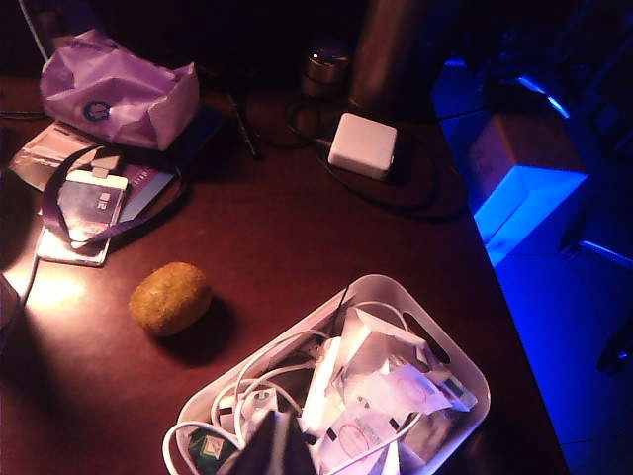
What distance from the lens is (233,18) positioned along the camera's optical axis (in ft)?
2.125

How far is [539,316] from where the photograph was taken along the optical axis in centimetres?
144.0

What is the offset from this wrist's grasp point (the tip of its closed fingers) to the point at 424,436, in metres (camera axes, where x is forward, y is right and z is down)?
(0.253, 0.086, 0.115)

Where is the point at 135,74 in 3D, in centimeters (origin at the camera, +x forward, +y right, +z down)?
(46.8, -19.7, -17.0)

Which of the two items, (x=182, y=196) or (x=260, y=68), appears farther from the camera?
(x=260, y=68)

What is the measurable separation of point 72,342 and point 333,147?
1.168 feet

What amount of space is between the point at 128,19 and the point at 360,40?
33.8cm

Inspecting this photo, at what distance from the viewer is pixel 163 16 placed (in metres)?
0.643

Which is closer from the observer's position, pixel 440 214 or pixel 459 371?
pixel 459 371

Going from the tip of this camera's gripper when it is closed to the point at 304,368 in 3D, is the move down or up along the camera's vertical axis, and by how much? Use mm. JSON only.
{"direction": "down", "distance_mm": 79}

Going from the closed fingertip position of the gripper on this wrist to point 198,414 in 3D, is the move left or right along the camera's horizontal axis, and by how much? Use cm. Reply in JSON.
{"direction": "left", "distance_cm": 9.8}

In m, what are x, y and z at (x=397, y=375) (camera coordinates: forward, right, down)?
(0.345, 0.055, 0.105)

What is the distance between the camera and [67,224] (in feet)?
1.516

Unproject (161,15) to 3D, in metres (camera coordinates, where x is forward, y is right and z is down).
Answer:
(0.642, -0.232, -0.318)

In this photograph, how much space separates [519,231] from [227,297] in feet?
1.668

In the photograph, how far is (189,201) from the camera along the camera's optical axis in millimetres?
515

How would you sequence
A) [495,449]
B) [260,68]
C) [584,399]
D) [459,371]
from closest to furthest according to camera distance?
[459,371] < [495,449] < [260,68] < [584,399]

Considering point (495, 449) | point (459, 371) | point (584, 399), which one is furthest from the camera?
point (584, 399)

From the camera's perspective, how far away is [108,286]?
0.444 metres

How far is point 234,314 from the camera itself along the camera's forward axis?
454 mm

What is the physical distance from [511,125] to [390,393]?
0.481 meters

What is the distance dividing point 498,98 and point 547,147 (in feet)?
0.354

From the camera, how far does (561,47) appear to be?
154.1cm

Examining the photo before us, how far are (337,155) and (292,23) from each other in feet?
0.749

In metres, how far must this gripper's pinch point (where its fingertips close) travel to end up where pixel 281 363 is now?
0.317

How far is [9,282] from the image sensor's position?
1.398ft

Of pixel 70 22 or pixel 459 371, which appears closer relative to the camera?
pixel 459 371
